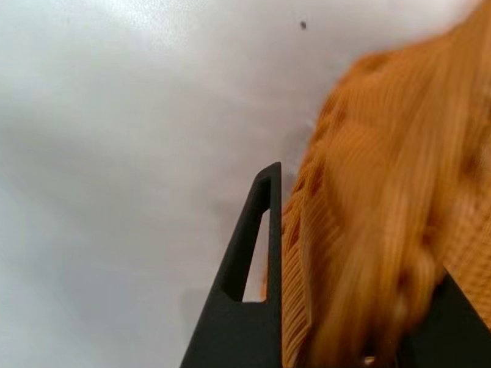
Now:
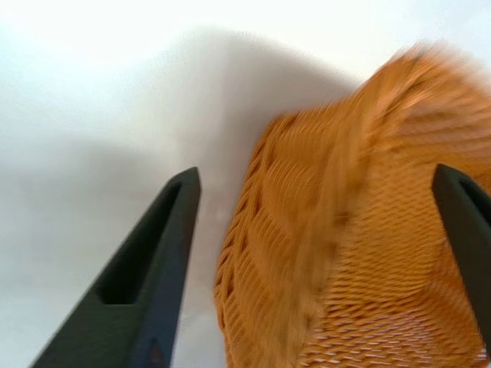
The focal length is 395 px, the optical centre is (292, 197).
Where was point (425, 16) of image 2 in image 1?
out of view
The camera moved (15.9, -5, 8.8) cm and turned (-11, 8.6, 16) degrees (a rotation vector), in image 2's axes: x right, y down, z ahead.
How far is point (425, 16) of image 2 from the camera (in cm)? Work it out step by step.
In image 1: out of view, so can't triangulate
Depth ≈ 25.0 cm
